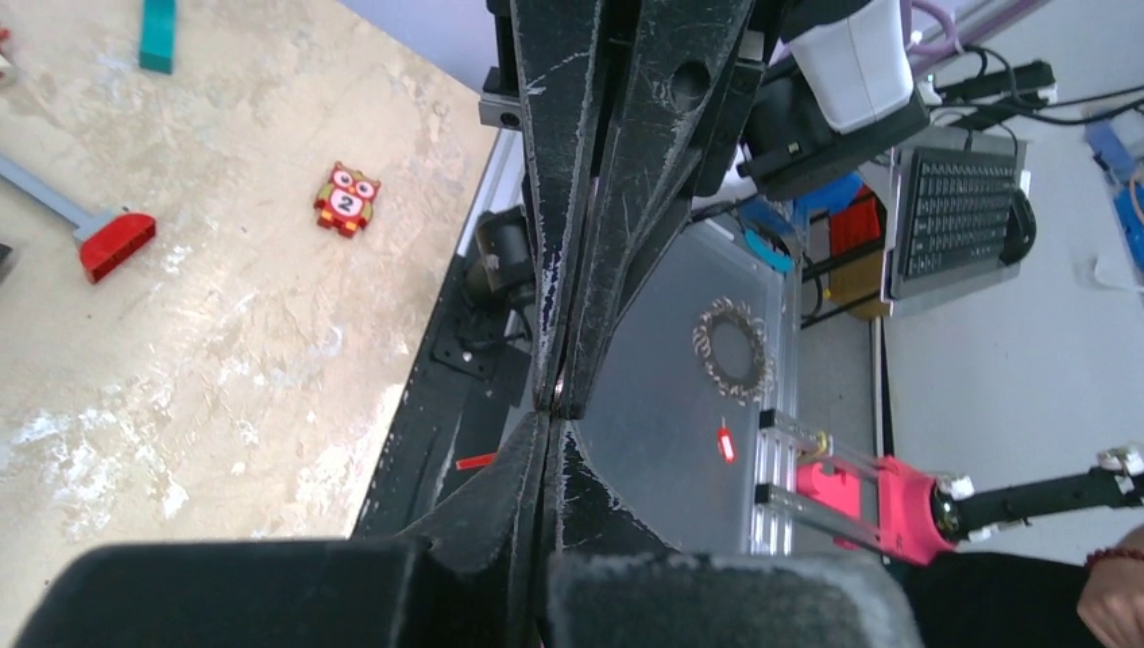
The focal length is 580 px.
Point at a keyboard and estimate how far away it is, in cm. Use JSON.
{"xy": [963, 181], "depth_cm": 63.3}
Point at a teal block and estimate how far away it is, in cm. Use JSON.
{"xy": [157, 39], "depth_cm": 52.8}
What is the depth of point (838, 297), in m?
2.235
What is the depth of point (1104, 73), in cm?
219.8
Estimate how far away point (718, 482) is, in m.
0.784
